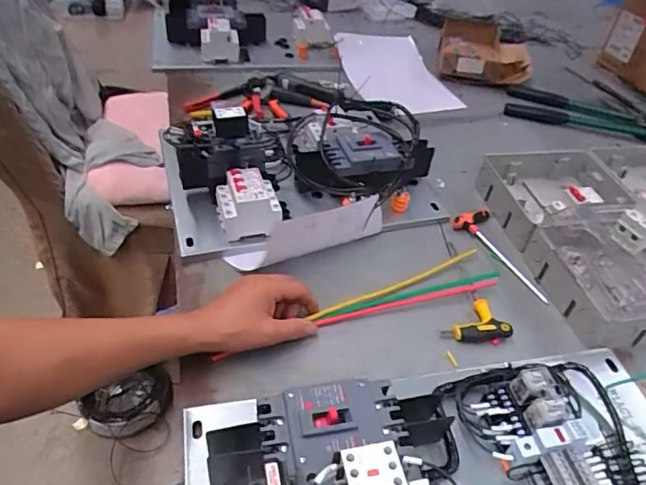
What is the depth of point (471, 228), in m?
0.72
